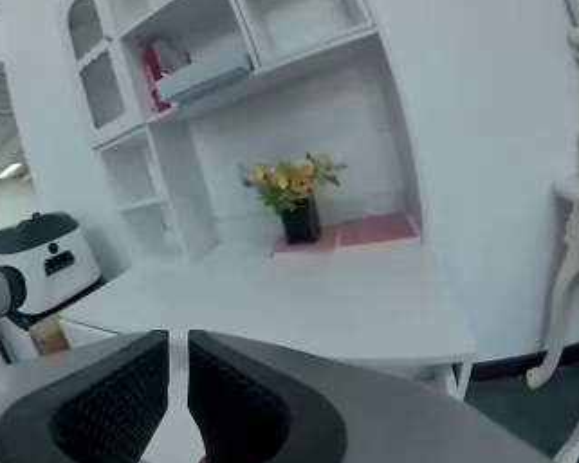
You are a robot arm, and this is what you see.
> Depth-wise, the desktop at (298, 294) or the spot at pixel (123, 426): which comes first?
The spot at pixel (123, 426), by the look of it.
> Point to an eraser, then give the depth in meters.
There isn't an eraser in this view.
